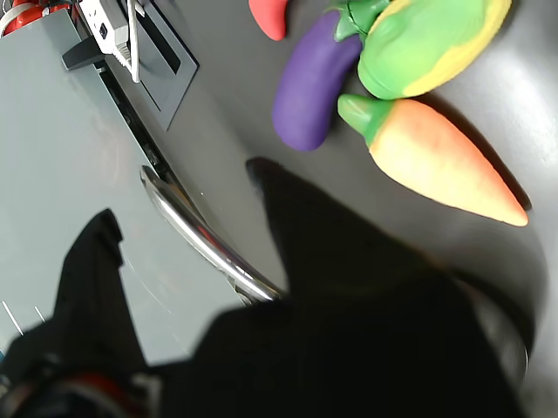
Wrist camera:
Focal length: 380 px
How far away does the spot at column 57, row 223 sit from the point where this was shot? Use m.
0.496 m
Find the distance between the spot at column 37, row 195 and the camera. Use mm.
488 mm
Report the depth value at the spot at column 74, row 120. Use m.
0.528 m
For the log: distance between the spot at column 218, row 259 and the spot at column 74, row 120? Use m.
0.400 m
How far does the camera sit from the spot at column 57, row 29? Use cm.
52.3 cm
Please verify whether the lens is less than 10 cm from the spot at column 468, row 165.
nope
